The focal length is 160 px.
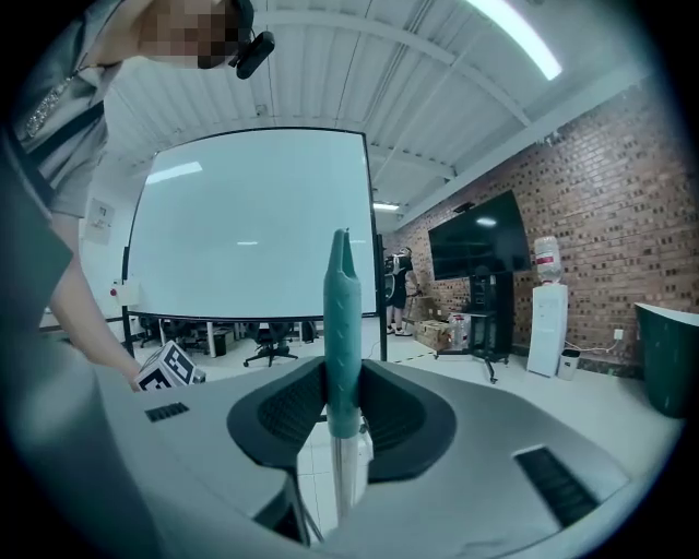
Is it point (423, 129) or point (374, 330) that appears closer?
point (423, 129)

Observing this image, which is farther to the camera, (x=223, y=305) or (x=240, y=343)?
(x=240, y=343)

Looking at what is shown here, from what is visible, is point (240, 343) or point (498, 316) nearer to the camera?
point (498, 316)

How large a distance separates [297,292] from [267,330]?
1.270 m

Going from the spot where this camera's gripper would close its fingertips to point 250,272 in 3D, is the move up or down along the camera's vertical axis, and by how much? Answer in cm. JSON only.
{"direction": "up", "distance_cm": 6.6}

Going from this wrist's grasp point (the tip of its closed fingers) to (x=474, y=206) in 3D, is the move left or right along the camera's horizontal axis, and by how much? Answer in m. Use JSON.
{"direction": "right", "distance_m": 1.289}

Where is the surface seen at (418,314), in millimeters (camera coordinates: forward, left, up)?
(3031, -1404, -756)

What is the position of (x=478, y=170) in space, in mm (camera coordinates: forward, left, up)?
(1661, -1789, 1426)

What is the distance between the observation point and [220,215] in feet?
1.742

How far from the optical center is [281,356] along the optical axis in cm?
183.2

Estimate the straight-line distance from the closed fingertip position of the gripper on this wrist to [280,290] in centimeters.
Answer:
51.5

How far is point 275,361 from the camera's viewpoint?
5.709 feet

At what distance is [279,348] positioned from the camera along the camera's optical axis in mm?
1868

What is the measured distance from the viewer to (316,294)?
589mm

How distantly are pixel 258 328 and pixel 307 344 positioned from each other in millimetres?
1172

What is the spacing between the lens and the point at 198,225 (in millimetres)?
510

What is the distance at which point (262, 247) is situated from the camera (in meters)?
0.562

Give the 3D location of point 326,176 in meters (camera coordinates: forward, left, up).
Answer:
(0.617, 0.084, 0.409)

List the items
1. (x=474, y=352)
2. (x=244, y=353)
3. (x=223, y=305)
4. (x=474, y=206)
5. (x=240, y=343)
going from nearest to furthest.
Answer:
(x=223, y=305) < (x=474, y=206) < (x=474, y=352) < (x=244, y=353) < (x=240, y=343)

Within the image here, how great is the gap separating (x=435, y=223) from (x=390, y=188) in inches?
40.43

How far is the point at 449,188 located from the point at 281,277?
2.889m

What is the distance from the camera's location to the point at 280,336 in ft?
5.248

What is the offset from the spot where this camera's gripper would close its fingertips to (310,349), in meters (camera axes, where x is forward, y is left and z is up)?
(2.136, 0.508, -1.008)

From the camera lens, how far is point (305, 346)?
2.378 metres

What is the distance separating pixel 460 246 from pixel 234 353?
3.165 meters

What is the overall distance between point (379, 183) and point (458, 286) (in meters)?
2.136

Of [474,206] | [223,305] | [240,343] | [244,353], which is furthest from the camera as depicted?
[240,343]
